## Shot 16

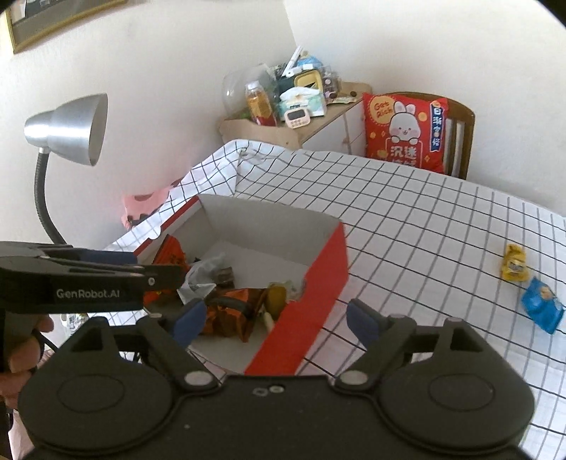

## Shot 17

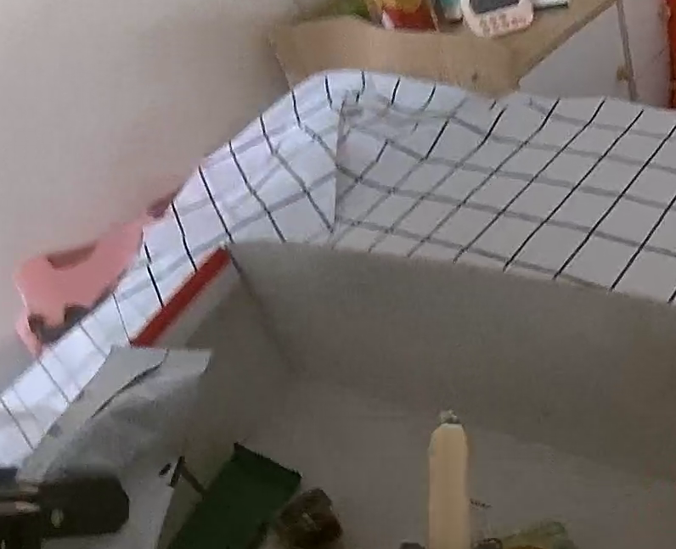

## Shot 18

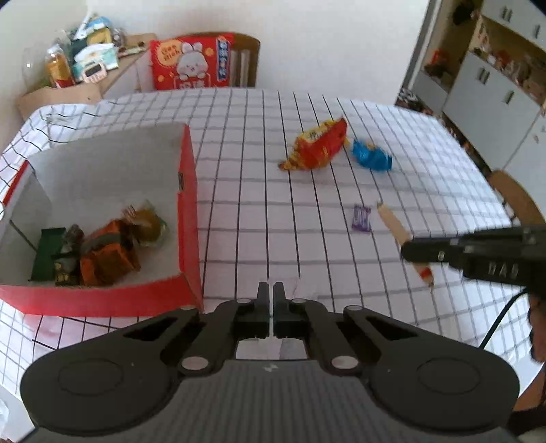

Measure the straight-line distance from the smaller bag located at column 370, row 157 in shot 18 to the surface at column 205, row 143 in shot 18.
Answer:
0.297 metres
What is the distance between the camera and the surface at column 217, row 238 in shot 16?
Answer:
0.507 metres
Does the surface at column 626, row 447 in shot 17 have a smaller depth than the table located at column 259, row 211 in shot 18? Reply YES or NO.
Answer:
YES
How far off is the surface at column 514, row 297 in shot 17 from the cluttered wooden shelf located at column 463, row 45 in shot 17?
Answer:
0.443 metres
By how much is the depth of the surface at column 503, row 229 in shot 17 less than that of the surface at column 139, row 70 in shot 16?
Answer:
0.146 metres
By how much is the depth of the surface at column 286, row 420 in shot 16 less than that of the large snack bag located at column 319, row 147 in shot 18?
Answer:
0.306 metres
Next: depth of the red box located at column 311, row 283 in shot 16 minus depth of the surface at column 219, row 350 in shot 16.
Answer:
-0.064 metres
